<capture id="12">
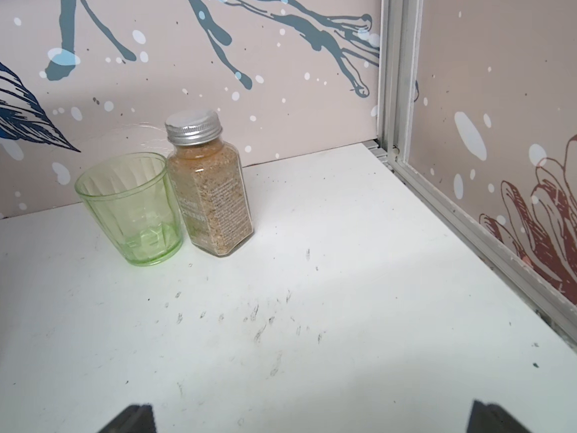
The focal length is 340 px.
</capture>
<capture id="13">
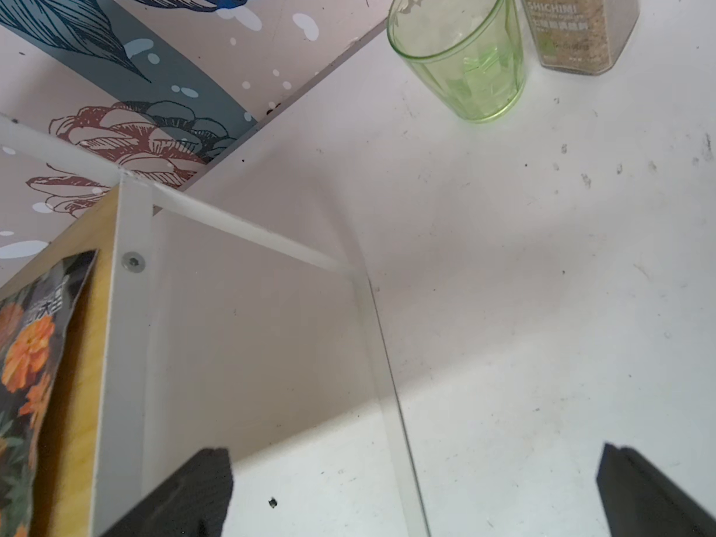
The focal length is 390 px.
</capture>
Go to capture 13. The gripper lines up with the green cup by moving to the right.
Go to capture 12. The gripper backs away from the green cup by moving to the right.
